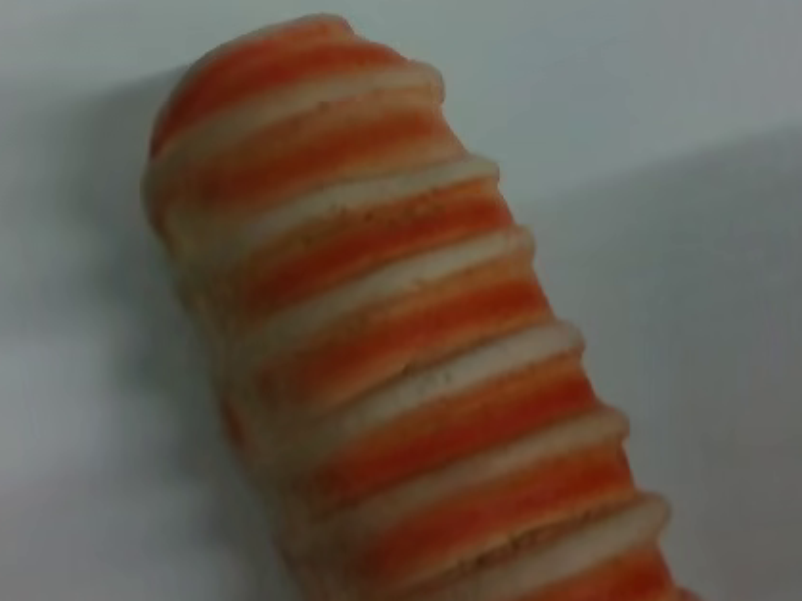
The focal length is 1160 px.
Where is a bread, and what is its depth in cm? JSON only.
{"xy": [422, 431], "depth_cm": 18.5}
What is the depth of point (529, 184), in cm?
25.1
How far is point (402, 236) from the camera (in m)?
0.196
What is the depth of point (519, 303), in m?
0.197
